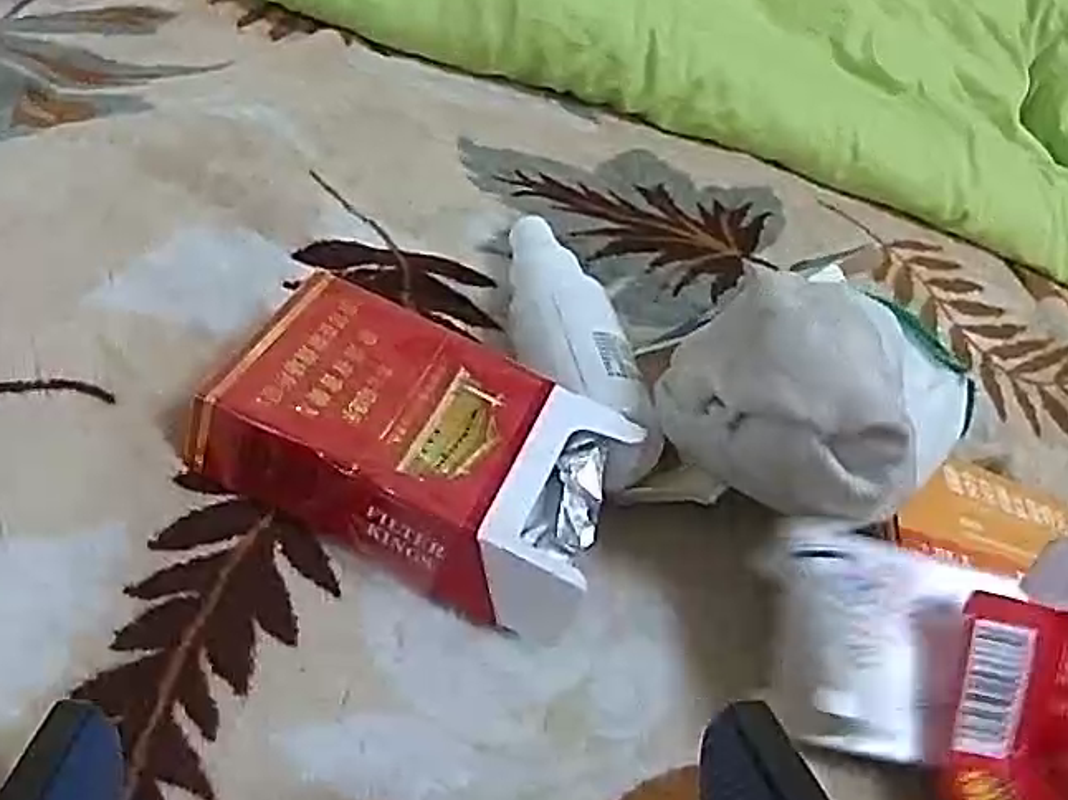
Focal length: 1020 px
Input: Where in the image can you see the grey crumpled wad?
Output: (801, 409)
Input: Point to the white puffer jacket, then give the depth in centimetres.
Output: white puffer jacket not found
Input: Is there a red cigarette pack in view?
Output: yes
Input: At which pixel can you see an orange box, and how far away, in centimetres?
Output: (984, 516), 25.5 centimetres
